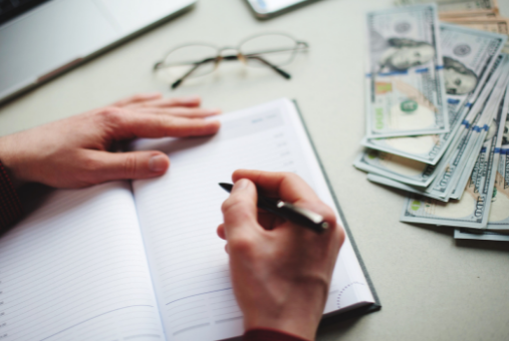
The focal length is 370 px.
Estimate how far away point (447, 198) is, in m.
0.25
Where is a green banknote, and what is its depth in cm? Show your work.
Location: (405, 73)
Opposite edges: (404, 7), (406, 135)
Size in pixels = √((406 - 404)² + (135 - 7)²) = 128 px
Real size ≈ 11.2 cm
Depth = focal length · real size / size in pixels = 370 · 11.2 / 128 = 32.4 cm
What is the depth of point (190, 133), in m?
0.29
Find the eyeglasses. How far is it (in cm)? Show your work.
Location: (244, 53)
Opposite edges: (154, 67), (308, 45)
Size in pixels = √((308 - 154)² + (67 - 45)²) = 156 px
Real size ≈ 15.4 cm
Depth = focal length · real size / size in pixels = 370 · 15.4 / 156 = 36.5 cm
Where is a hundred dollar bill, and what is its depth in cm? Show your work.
Location: (459, 89)
Opposite edges: (409, 157), (488, 32)
Size in pixels = √((488 - 409)² + (157 - 32)²) = 148 px
Real size ≈ 12.4 cm
Depth = focal length · real size / size in pixels = 370 · 12.4 / 148 = 31.0 cm
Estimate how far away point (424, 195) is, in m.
0.26
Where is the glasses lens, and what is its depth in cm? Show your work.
Location: (269, 49)
Opposite edges: (240, 51), (297, 47)
Size in pixels = √((297 - 240)² + (51 - 47)²) = 57 px
Real size ≈ 5.7 cm
Depth = focal length · real size / size in pixels = 370 · 5.7 / 57 = 37.0 cm
